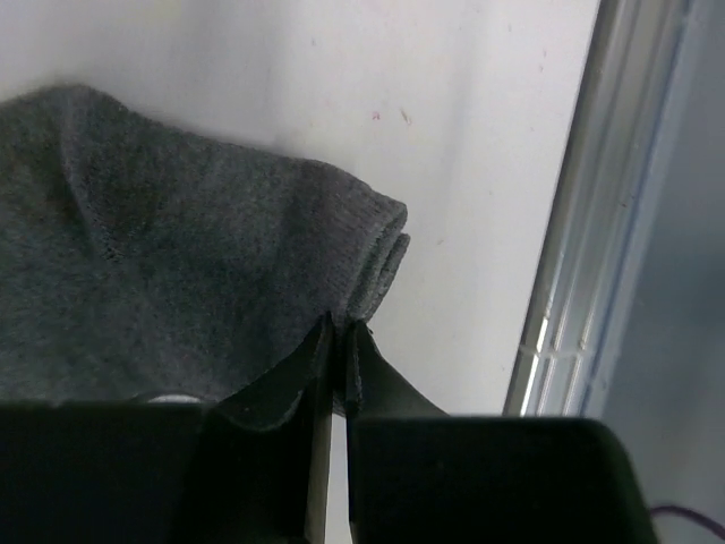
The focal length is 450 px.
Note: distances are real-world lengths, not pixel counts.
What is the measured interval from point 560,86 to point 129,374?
9.38 inches

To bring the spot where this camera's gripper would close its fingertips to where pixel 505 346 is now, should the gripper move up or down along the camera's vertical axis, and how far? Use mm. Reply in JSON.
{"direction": "down", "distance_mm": 23}

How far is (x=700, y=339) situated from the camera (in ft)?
1.27

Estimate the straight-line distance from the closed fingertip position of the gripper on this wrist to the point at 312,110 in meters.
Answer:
0.08

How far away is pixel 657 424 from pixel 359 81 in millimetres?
384

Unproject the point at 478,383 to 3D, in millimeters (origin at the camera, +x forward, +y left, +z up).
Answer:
(244, -65, -60)

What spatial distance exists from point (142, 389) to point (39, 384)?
0.03 metres

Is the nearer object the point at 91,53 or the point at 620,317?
the point at 91,53

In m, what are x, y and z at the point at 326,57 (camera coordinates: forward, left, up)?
(0.161, 0.012, 0.079)

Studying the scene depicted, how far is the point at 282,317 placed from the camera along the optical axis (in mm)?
146

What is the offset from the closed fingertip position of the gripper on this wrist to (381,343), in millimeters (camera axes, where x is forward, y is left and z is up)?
(52, -15, -14)

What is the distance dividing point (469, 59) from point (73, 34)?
151 mm

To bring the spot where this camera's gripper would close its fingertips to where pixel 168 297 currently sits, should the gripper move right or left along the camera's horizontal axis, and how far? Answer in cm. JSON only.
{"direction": "left", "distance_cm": 5.6}

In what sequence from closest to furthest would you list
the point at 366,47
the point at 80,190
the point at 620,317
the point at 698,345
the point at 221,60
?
1. the point at 80,190
2. the point at 221,60
3. the point at 366,47
4. the point at 620,317
5. the point at 698,345

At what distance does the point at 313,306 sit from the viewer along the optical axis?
0.14 m

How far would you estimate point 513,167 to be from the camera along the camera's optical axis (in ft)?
0.73

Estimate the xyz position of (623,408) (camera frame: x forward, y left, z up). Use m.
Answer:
(0.332, -0.199, -0.101)

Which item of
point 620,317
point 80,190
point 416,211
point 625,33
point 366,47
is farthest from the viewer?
point 620,317

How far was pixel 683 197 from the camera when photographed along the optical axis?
31.9 centimetres

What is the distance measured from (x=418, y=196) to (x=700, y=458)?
463 millimetres

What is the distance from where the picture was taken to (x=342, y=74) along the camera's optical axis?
0.17 m

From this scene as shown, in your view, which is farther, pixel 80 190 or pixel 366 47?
pixel 366 47

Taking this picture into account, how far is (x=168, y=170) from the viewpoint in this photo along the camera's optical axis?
0.14 meters

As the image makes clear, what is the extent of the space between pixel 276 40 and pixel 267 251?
7.2 centimetres

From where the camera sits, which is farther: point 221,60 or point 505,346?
point 505,346

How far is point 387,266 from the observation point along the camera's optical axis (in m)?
0.14

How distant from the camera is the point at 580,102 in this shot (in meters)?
0.24
